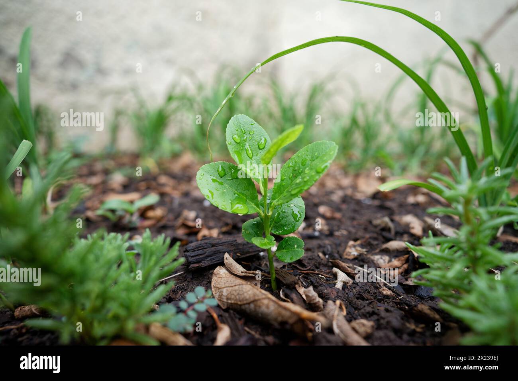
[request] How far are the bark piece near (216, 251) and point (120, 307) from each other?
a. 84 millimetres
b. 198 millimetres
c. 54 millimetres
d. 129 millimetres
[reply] a. 84 millimetres
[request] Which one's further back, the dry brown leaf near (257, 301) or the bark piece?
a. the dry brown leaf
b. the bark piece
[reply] b. the bark piece
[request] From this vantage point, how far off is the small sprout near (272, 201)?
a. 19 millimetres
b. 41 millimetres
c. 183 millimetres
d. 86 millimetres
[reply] c. 183 millimetres
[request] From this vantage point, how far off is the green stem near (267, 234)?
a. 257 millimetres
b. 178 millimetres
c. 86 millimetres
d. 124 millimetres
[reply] b. 178 millimetres
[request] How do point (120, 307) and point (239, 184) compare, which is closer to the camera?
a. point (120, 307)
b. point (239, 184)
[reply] a. point (120, 307)
